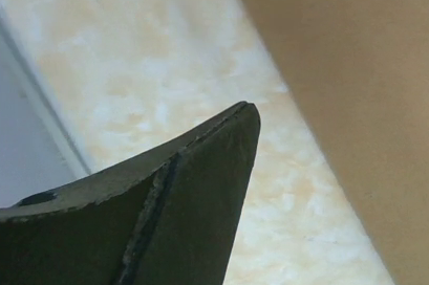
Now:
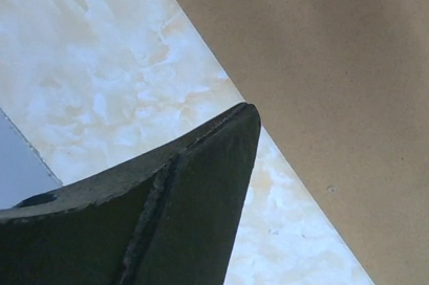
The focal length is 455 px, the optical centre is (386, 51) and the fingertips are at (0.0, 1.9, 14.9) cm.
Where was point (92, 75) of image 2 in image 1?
[159, 86]
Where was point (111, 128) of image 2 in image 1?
[168, 135]
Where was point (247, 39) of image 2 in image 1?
[309, 57]
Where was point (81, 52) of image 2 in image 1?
[153, 64]
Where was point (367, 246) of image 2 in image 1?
[396, 251]
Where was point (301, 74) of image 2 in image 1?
[354, 90]
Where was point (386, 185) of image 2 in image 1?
[418, 193]
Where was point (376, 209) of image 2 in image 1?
[406, 215]
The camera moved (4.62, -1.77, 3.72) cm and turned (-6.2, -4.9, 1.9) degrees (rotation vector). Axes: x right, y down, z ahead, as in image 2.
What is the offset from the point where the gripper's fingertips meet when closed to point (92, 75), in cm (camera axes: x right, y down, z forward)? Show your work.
Same point in image 1: (159, 86)
Lens distortion: small
Corrected for the turn = (159, 86) rotated by (6.2, 4.9, -1.9) degrees = (207, 43)
Shift in x = 207 - 92 = 115 px
Pixels from centre = 207 - 386 = -179 px
Depth = (focal length · move right - pixels from centre · move ahead) / shift = (455 · 4.62 - (-179) · 3.72) / 115 = (2102.1 - (-665.88)) / 115 = 2767.98 / 115 = 24.1 cm
Right of the camera = (x - centre x) · depth / focal length = (92 - 386) · 24.1 / 455 = -15.6 cm
Down from the camera = (y - centre y) · depth / focal length = (75 - 51) · 24.1 / 455 = 1.3 cm
Offset = (right, down, depth) - fingertips = (-15.6, 1.3, 24.1) - (0.0, 1.9, 14.9) = (-15.6, -0.6, 9.2) cm
Would the fingertips close on that exact spot? no
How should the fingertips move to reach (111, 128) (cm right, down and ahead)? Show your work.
Same point in image 1: (168, 135)
Lens distortion: small
Corrected for the turn = (168, 135) rotated by (6.2, 4.9, -1.9) degrees = (219, 89)
Shift in x = 219 - 111 = 108 px
Pixels from centre = 219 - 386 = -167 px
Depth = (focal length · move right - pixels from centre · move ahead) / shift = (455 · 4.62 - (-167) · 3.72) / 108 = (2102.1 - (-621.24)) / 108 = 2723.34 / 108 = 25.2 cm
Right of the camera ≈ -15.4 cm
Down from the camera ≈ 4.3 cm
Offset = (right, down, depth) - fingertips = (-15.4, 4.3, 25.2) - (0.0, 1.9, 14.9) = (-15.4, 2.4, 10.3) cm
Would the fingertips close on that exact spot? no
